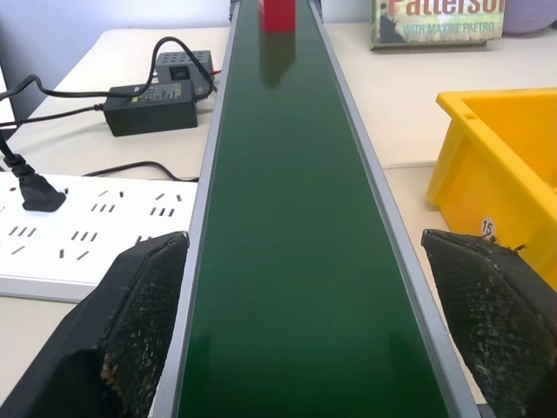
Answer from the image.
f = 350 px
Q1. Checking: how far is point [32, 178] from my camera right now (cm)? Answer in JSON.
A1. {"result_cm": 22.6}

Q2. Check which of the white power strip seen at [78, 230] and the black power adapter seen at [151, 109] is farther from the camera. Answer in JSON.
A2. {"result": "black power adapter"}

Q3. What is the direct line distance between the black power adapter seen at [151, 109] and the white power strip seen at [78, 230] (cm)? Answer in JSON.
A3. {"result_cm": 17.1}

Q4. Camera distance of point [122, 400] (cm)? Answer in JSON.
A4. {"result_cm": 6.2}

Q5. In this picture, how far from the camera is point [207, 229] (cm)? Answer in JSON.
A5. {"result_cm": 16.3}

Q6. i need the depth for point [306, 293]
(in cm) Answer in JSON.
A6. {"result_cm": 13.6}

